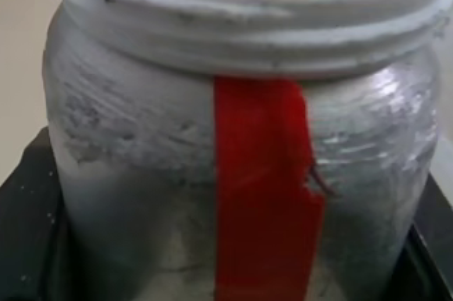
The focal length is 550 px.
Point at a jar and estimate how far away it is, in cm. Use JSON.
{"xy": [135, 57], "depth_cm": 5.5}
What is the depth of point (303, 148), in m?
0.053
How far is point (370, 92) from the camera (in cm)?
5.5
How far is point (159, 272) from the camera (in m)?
0.059
